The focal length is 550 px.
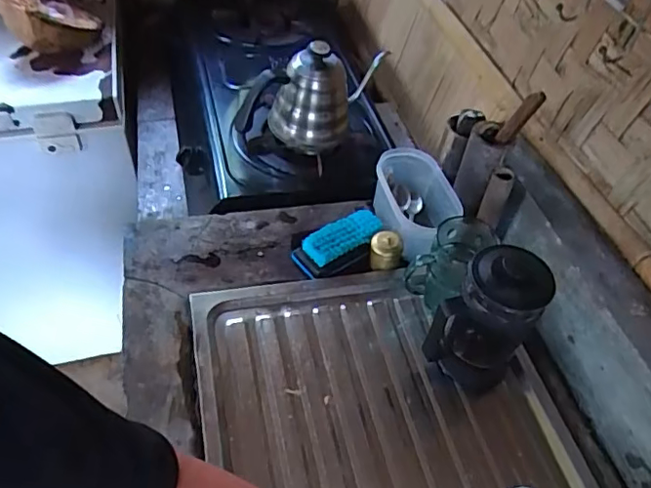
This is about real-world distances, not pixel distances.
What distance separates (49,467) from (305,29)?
1.17 m

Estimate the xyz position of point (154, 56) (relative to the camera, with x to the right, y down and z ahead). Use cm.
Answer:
(-40.5, -44.6, 131.3)

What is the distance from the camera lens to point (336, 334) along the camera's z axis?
691 millimetres

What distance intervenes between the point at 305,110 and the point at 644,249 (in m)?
0.53

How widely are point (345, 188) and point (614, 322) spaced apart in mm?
456

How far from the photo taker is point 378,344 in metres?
0.75

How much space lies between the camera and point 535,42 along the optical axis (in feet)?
2.59

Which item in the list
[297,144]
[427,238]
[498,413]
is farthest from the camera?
[297,144]

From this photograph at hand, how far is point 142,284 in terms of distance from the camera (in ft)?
2.34

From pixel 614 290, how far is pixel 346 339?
31.9 cm

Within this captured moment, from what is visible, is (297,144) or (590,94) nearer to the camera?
(590,94)

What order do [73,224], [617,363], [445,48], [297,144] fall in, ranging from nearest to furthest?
[617,363] → [297,144] → [445,48] → [73,224]

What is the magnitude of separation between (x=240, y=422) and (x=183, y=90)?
805 millimetres

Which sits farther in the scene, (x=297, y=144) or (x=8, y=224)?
(x=8, y=224)

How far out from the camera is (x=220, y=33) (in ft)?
3.94

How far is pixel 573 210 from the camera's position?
722 millimetres

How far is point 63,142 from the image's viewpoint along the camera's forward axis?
1.05 meters

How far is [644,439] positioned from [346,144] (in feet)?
2.02

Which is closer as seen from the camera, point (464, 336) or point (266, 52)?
point (464, 336)

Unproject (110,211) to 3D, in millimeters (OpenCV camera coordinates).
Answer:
(-451, -69, 1166)

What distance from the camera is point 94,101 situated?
1007mm

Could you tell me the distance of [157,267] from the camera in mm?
745

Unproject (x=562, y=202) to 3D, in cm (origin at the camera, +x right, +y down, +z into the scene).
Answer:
(31.7, -5.5, 72.9)
